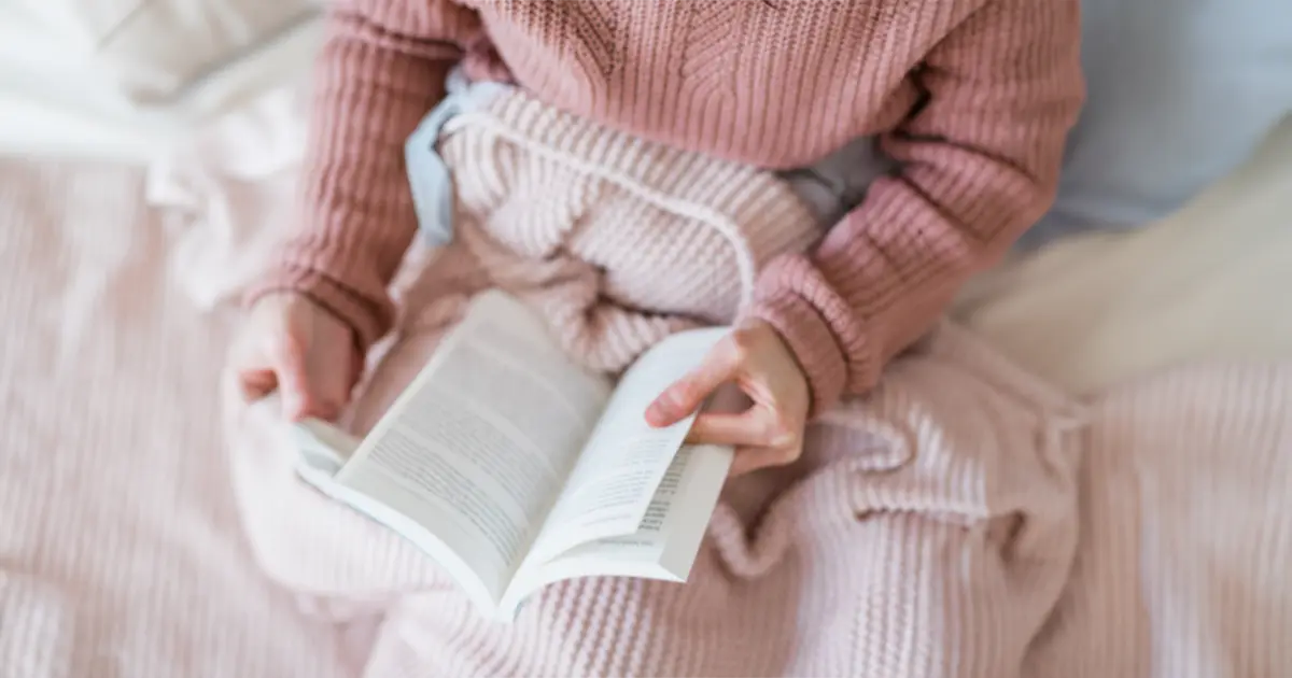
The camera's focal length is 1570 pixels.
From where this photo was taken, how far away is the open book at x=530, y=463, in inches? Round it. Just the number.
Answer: 35
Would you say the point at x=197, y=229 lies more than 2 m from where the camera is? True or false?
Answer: False.
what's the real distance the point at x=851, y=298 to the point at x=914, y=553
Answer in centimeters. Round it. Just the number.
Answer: 15
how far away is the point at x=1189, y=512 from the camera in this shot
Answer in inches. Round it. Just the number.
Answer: 36
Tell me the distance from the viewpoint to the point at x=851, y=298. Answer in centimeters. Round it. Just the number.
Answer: 91
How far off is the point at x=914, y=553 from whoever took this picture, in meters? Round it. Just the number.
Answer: 0.88
